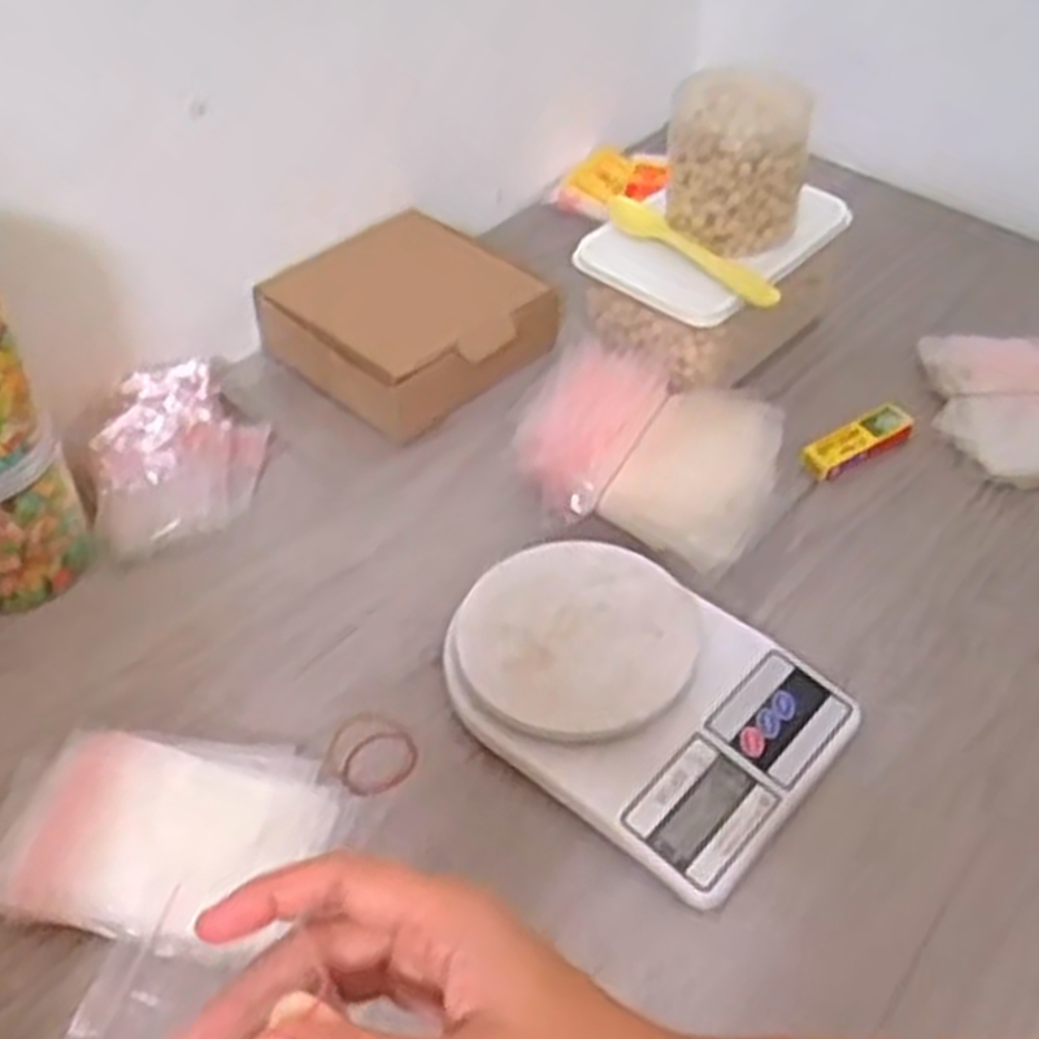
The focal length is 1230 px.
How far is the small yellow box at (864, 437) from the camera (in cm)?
85.5
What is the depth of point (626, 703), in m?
0.67
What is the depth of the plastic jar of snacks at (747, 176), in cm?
87.1
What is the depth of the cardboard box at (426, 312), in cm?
91.9
